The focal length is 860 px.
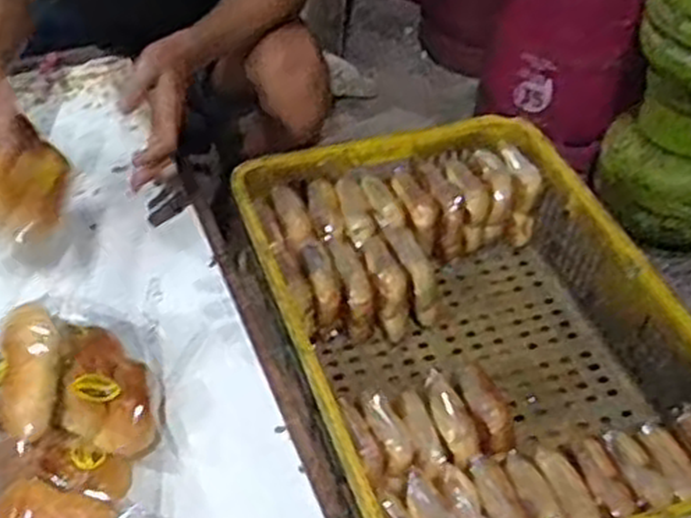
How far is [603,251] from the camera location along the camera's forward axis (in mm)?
1078

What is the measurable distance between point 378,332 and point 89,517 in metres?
0.489

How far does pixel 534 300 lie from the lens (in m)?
1.141

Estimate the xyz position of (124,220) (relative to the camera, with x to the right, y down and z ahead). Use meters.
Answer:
(-0.263, -0.043, 0.998)

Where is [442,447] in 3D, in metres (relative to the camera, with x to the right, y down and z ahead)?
(0.094, 0.192, 0.858)

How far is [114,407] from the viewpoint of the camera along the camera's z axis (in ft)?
2.389

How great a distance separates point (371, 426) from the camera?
2.841 ft

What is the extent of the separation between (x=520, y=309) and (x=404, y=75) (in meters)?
0.855

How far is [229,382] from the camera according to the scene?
84.3cm

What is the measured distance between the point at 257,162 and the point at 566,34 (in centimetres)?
61.3

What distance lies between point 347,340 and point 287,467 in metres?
0.294

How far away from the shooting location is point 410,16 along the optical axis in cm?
185.6

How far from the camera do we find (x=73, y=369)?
736mm

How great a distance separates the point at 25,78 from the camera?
1197mm

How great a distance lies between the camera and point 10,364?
0.677 meters

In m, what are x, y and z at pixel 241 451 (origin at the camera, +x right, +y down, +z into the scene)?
(-0.100, 0.183, 0.786)
